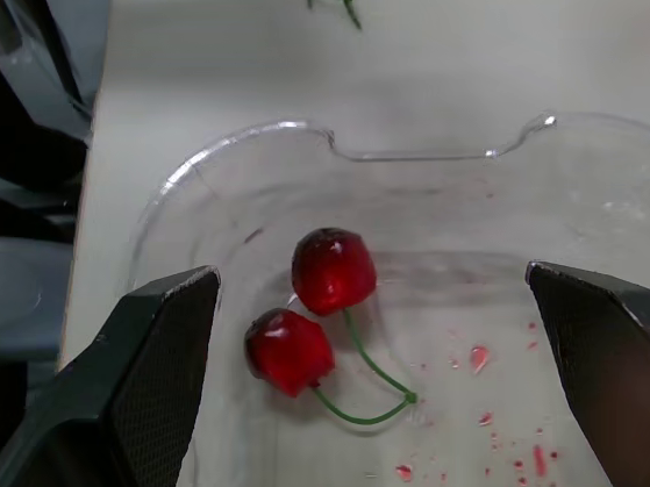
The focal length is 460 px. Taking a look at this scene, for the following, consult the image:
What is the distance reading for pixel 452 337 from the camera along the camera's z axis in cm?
16.8

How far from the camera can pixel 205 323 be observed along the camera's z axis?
0.302 feet

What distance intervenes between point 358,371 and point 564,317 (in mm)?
93

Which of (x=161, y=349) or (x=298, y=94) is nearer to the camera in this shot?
(x=161, y=349)

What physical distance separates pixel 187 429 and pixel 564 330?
7.2 centimetres

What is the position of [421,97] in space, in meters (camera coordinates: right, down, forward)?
(0.043, -0.065, 0.202)

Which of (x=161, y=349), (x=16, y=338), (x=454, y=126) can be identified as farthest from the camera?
(x=16, y=338)

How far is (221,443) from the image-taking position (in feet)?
0.52

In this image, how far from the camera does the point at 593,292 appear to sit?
0.08 meters

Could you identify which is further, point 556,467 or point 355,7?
point 355,7

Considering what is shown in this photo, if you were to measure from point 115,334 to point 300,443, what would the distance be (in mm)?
110

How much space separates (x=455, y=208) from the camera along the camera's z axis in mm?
181

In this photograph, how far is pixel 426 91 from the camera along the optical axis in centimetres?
20.3

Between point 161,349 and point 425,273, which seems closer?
point 161,349

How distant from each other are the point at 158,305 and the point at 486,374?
0.422 ft

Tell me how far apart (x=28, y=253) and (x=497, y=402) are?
33.0 centimetres

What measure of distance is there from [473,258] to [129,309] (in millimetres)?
135

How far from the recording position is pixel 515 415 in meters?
0.16

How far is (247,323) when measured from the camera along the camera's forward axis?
17.2 centimetres

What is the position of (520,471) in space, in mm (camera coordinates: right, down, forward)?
(65, 76, 152)

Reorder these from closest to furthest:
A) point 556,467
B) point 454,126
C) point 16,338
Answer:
1. point 556,467
2. point 454,126
3. point 16,338

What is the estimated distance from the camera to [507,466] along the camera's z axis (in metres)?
0.15

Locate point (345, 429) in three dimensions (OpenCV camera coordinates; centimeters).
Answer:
(0.7, 6.5, 16.0)
